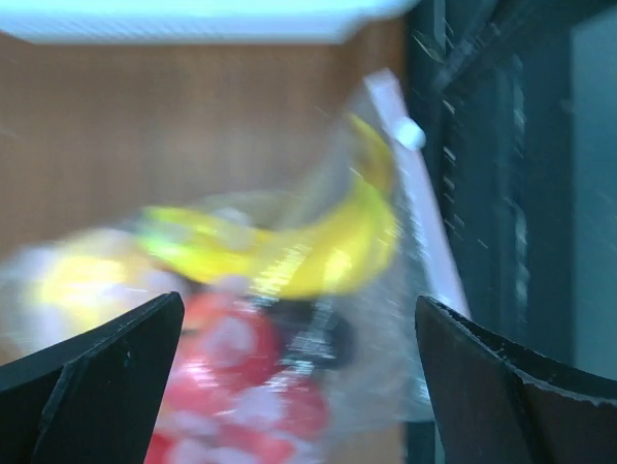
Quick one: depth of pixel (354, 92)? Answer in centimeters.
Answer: 34.7
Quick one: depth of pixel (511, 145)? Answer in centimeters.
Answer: 34.4
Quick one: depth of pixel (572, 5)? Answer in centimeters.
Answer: 13.4
